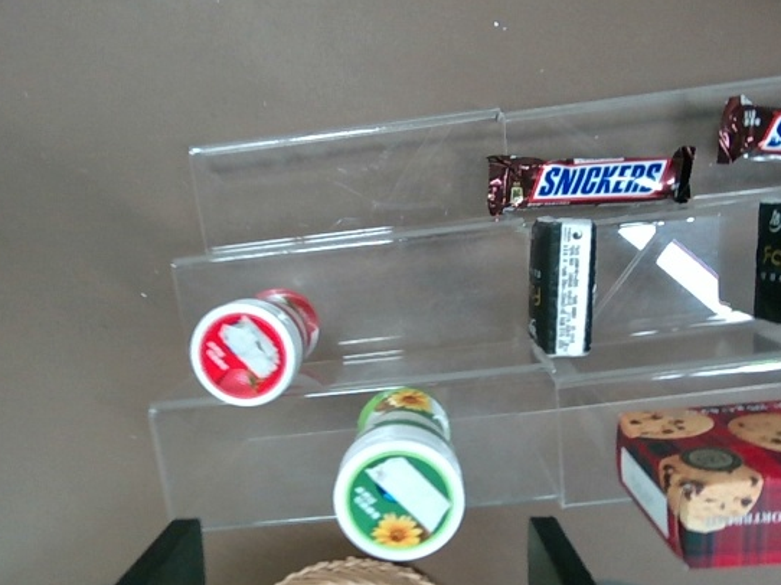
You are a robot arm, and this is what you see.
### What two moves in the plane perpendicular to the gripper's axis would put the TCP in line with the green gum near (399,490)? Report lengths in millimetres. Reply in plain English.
Shift 8 mm to the right and 21 mm down.

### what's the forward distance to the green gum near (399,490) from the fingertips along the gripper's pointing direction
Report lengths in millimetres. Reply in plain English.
Roughly 71 mm.

